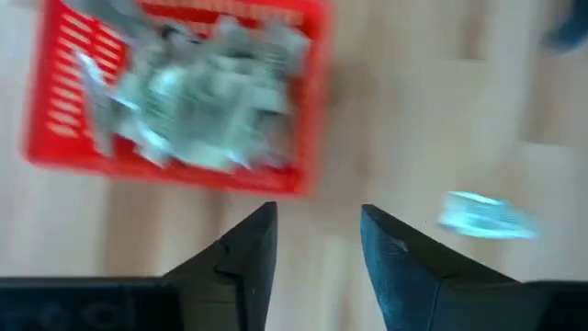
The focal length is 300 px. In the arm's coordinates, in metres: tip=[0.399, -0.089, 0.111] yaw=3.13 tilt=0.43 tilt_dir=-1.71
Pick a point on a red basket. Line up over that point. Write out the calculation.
Red basket: pixel (60, 147)
Spot straight below the gripper: (302, 206)
Gap right in the image ~ -0.135 m
Gap up in the image ~ 0.034 m
Image right, in the arm's axes = (cos(yaw), sin(yaw)) = (cos(3.13), sin(3.13)) = (-1.000, 0.012)
Image up, in the arm's axes = (-sin(yaw), cos(yaw)) = (-0.012, -1.000)
Move = gap right * image right + gap up * image up = -0.135 * (-1.000, 0.012) + 0.034 * (-0.012, -1.000) = (0.135, -0.036) m
Goal = tip + move = (0.399, -0.089) + (0.135, -0.036) = (0.534, -0.125) m
Distance to move = sqrt(0.135**2 + (-0.036)**2) = 0.140 m
Lined up to begin with (within 0.02 m)? 0.140 >= 0.02, so no
